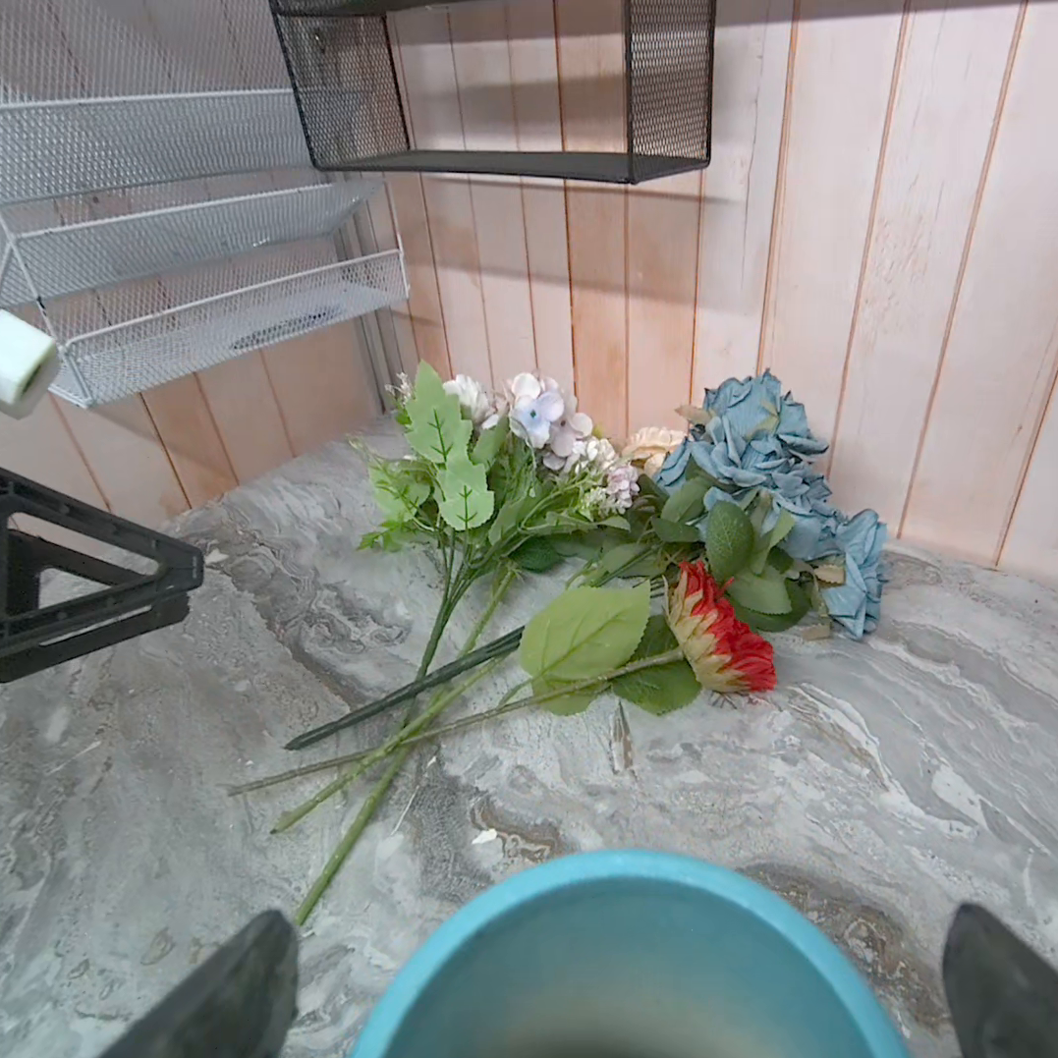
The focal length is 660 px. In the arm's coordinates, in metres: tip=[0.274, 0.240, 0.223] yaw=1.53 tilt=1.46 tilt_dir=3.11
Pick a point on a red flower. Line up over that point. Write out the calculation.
Red flower: at (730, 655)
Where the gripper would land: (611, 977)
Error right in the picture ≈ 0.060 m
Error up in the picture ≈ 0.237 m
Picture right, in the arm's axes = (cos(yaw), sin(yaw)) = (cos(1.53), sin(1.53)) = (0.041, 0.999)
Picture up, in the arm's axes = (-sin(yaw), cos(yaw)) = (-0.999, 0.041)
Move = error right * picture right + error up * picture up = 0.060 * (0.041, 0.999) + 0.237 * (-0.999, 0.041) = (-0.234, 0.070) m
Goal = tip + move = (0.274, 0.240) + (-0.234, 0.070) = (0.040, 0.310) m
Distance to move = sqrt((-0.234)^2 + 0.070^2) = 0.244 m
Lined up before moving (within 0.02 m)? 0.244 >= 0.02, so no
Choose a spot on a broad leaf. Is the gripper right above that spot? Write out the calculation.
Broad leaf: at (585, 635)
Where the gripper would land: (611, 977)
Error right in the picture ≈ -0.024 m
Error up in the picture ≈ 0.263 m
Picture right, in the arm's axes = (cos(yaw), sin(yaw)) = (cos(1.53), sin(1.53)) = (0.041, 0.999)
Picture up, in the arm's axes = (-sin(yaw), cos(yaw)) = (-0.999, 0.041)
Move = error right * picture right + error up * picture up = -0.024 * (0.041, 0.999) + 0.263 * (-0.999, 0.041) = (-0.264, -0.013) m
Goal = tip + move = (0.274, 0.240) + (-0.264, -0.013) = (0.010, 0.227) m
Distance to move = sqrt((-0.264)^2 + (-0.013)^2) = 0.264 m
Lined up (within 0.02 m)? 0.264 >= 0.02, so no
